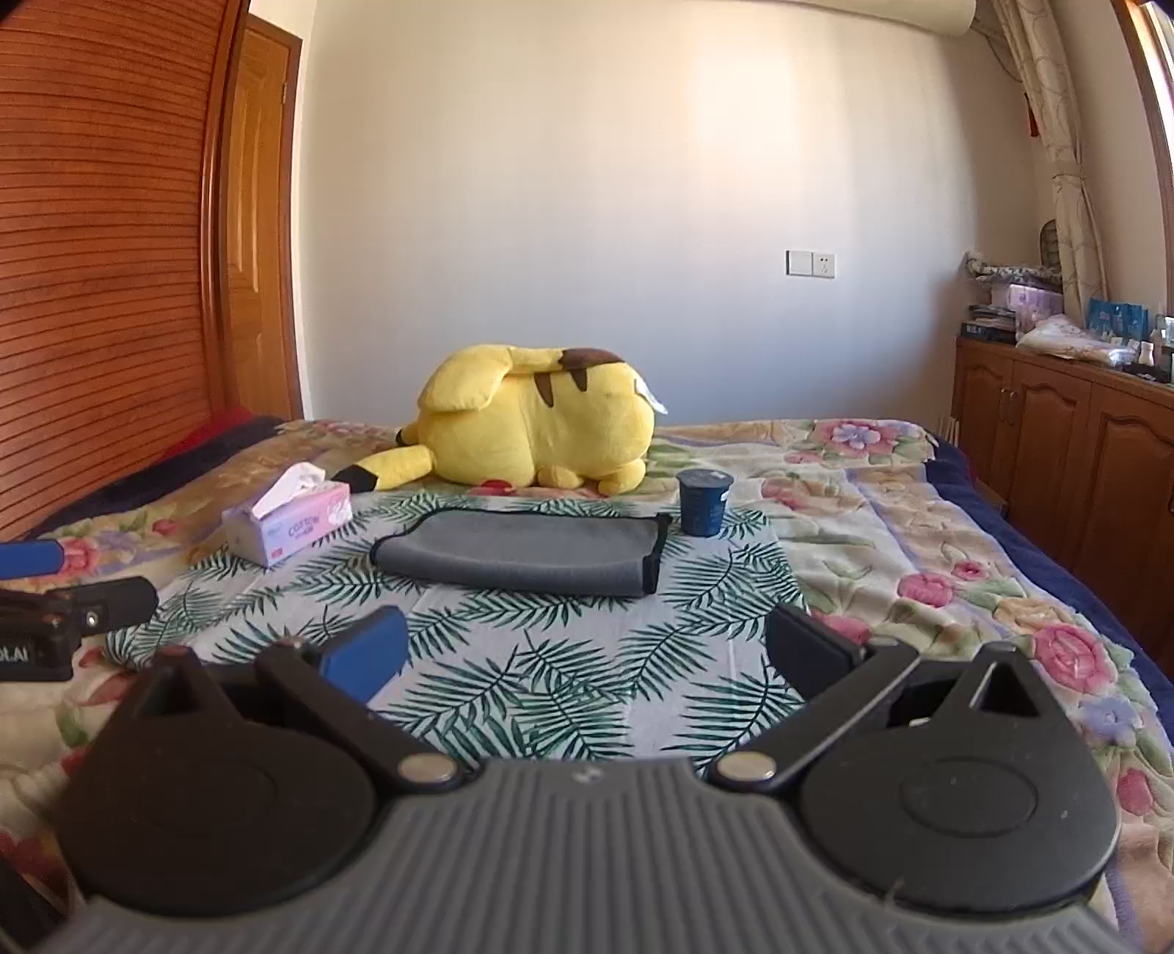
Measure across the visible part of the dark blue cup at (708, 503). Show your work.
Real size ≈ 5.2 cm
Edge pixels: (680, 503), (725, 503)
Size in the image = 725 - 680 = 45 px
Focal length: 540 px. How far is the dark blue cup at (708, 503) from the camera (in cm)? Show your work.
Depth = focal length * real size / size in the image = 540 * 5.2 / 45 = 62.4 cm
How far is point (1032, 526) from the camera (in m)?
1.13
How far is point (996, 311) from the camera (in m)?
1.33
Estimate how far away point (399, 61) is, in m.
1.51
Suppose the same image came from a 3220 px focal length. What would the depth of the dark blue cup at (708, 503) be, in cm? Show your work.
Depth = focal length * real size / size in the image = 3220 * 5.2 / 45 = 372.1 cm
